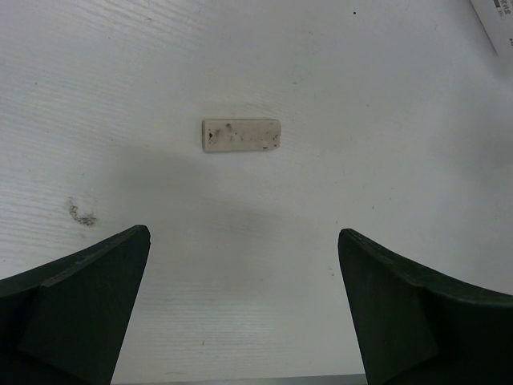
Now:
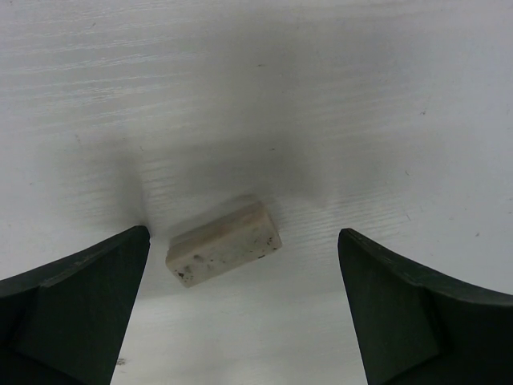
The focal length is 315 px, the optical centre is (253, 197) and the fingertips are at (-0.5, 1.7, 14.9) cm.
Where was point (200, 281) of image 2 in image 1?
[219, 149]
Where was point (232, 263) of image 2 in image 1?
[246, 143]
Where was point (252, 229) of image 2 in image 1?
[270, 123]
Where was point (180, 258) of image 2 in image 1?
[217, 121]
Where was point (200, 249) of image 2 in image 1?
[233, 121]
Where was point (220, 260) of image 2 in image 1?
[241, 136]
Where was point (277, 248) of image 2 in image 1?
[277, 146]
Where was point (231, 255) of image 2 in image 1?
[248, 136]
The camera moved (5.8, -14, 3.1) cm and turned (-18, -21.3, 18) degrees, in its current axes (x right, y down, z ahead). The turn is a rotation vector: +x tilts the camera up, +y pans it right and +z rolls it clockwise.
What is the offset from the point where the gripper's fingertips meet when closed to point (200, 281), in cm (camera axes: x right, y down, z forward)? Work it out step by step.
Match in image 1: (219, 149)
Lens distortion: small
With the camera's turn undone = (219, 149) rotated by (18, 21.3, -18) degrees = (307, 32)
Shift in y = 32 - 281 = -249 px
Pixels from centre = 32 - 197 = -165 px
Depth = (focal length · move down - pixels from centre · move ahead) / shift = (315 · (-14) - (-165) · 3.1) / (-249) = (-4410 - (-511.5)) / (-249) = -3898.5 / (-249) = 15.7 cm
Right of the camera = (x - centre x) · depth / focal length = (200 - 253) · 15.7 / 315 = -2.6 cm
Down from the camera = (y - centre y) · depth / focal length = (281 - 197) · 15.7 / 315 = 4.2 cm
From the fingertips = (right, down, depth) - fingertips = (-2.6, 4.2, 15.7) - (-0.5, 1.7, 14.9) = (-2.1, 2.5, 0.8) cm
Is that point where the fingertips would close? no
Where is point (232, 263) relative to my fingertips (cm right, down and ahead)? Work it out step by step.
Match in image 1: (246, 143)
Lens distortion: small
With the camera's turn undone = (246, 143) rotated by (18, 21.3, -18) degrees = (335, 11)
Shift in y = 11 - 263 = -252 px
Pixels from centre = 11 - 197 = -186 px
Depth = (focal length · move down - pixels from centre · move ahead) / shift = (315 · (-14) - (-186) · 3.1) / (-252) = (-4410 - (-576.6)) / (-252) = -3833.4 / (-252) = 15.2 cm
Right of the camera = (x - centre x) · depth / focal length = (232 - 253) · 15.2 / 315 = -1.0 cm
Down from the camera = (y - centre y) · depth / focal length = (263 - 197) · 15.2 / 315 = 3.2 cm
From the fingertips = (right, down, depth) - fingertips = (-1.0, 3.2, 15.2) - (-0.5, 1.7, 14.9) = (-0.5, 1.5, 0.3) cm
Is that point where the fingertips would close? maybe
